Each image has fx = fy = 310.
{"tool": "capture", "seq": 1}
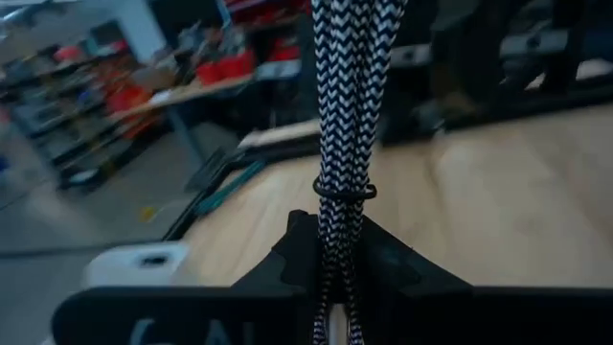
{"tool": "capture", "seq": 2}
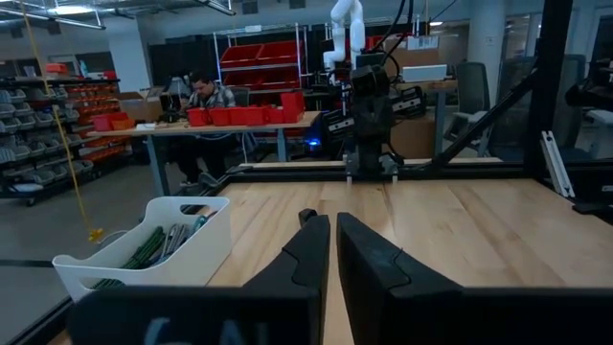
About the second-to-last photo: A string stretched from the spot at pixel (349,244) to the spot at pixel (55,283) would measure 277 cm.
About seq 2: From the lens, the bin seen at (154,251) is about 45 cm away.
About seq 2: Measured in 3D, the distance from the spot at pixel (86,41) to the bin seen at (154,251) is 553 cm.
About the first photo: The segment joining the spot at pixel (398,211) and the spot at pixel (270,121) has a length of 238 cm.
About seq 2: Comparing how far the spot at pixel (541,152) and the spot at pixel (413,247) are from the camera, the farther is the spot at pixel (541,152).
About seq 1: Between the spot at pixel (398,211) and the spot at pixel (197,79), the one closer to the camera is the spot at pixel (398,211).
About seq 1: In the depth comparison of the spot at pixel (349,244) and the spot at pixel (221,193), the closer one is the spot at pixel (349,244).
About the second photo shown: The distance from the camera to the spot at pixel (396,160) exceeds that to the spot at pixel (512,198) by 17 cm.
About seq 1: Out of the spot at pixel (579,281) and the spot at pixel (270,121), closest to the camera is the spot at pixel (579,281).
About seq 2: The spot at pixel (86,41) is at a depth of 454 cm.
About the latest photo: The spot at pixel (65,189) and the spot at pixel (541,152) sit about 437 cm from each other.
